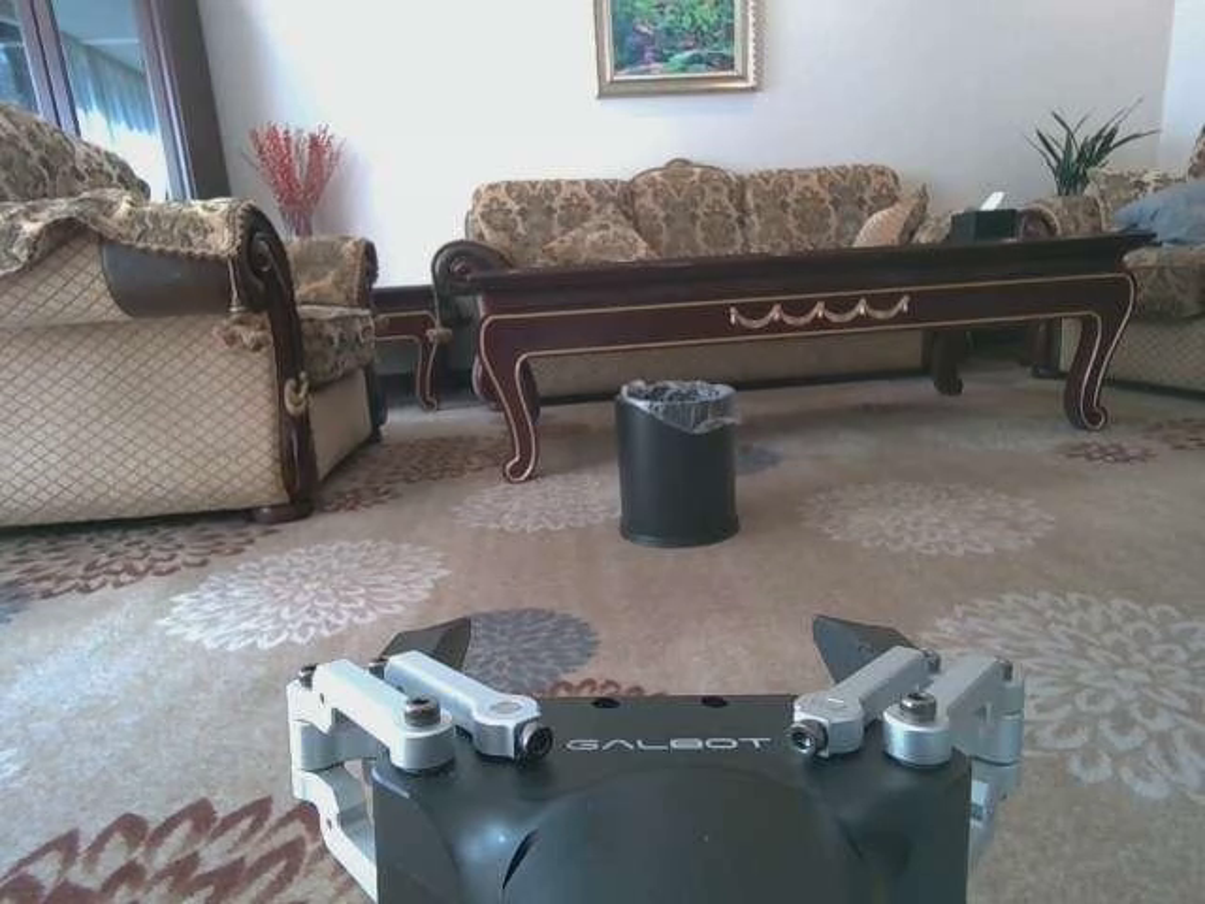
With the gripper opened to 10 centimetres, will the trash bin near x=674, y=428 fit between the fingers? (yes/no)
no

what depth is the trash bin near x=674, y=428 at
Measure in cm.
about 127 centimetres

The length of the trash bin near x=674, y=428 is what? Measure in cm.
about 29 centimetres

